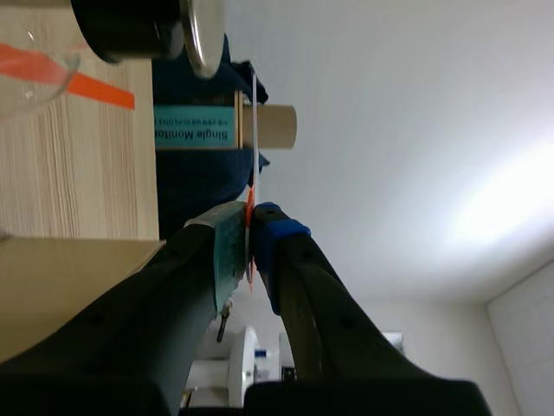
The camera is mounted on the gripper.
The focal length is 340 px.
distance from the point at x=230, y=98 to the point at x=402, y=272 (m) = 1.89
farther from lens, the point at x=279, y=174 or the point at x=402, y=272 = point at x=402, y=272
depth of the point at x=230, y=98 (m) = 0.57
farther of the point at x=97, y=19 and the point at x=14, y=151 = point at x=14, y=151
camera range to the point at x=489, y=307 (m) = 2.52
